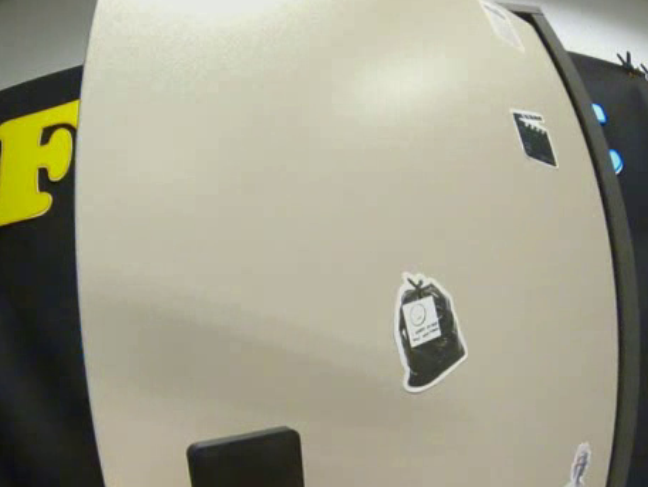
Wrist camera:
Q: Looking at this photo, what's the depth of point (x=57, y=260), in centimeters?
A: 79.7 cm
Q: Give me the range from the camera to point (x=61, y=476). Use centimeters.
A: 67.1 cm
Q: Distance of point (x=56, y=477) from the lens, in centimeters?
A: 66.9 cm
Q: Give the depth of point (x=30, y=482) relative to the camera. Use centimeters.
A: 66.0 cm
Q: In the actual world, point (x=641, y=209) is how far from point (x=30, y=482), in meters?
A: 1.474 m
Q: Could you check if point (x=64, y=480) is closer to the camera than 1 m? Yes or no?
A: yes
